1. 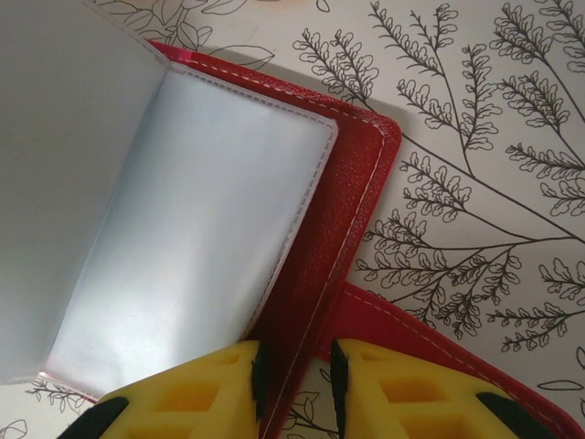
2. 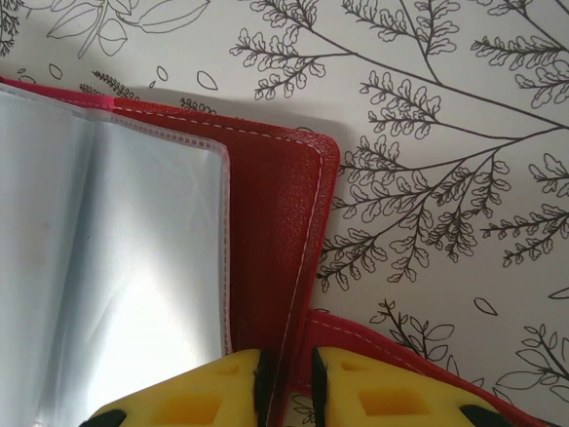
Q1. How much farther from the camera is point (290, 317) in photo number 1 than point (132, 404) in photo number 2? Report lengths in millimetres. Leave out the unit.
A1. 27

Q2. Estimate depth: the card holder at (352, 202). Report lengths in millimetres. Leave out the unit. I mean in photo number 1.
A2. 91

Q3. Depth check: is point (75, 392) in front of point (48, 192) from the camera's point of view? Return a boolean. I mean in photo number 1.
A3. false

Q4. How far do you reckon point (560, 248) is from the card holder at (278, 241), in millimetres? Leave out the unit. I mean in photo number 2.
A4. 62

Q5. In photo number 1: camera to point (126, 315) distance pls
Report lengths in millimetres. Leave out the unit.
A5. 93

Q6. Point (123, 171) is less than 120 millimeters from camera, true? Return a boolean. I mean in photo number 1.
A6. true

